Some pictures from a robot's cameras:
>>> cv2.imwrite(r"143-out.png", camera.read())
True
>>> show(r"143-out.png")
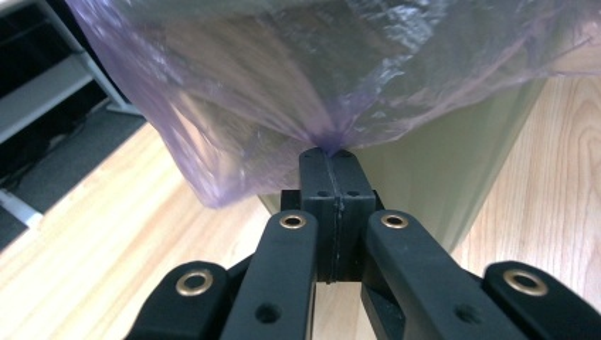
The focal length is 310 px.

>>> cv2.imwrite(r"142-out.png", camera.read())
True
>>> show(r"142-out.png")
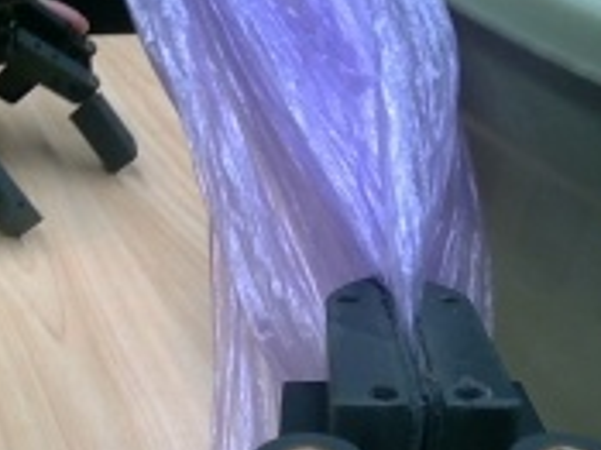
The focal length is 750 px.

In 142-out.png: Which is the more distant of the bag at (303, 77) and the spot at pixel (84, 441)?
The spot at pixel (84, 441)
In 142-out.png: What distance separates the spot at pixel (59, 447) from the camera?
10.4 in
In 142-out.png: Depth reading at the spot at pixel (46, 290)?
13.1 in
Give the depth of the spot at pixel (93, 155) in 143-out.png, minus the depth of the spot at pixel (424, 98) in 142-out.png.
59.2 in
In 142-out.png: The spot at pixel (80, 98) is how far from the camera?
16.0 in
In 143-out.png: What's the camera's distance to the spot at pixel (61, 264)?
11.2 in
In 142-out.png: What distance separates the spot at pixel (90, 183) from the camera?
16.2 in
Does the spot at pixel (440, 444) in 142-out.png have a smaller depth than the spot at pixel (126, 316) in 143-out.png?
Yep
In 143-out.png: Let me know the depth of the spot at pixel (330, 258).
3.5 in
